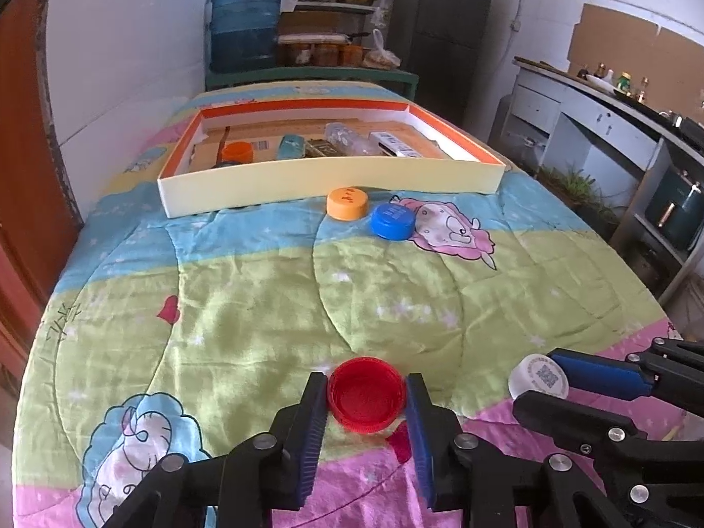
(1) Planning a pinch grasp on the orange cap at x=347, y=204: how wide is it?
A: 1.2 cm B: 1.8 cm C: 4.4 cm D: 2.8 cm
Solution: D
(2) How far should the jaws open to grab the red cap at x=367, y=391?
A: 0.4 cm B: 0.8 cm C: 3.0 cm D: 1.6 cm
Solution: C
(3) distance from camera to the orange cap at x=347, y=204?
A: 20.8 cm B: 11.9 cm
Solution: A
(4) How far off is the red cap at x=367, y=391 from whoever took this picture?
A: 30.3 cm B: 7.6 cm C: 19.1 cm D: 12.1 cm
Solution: D
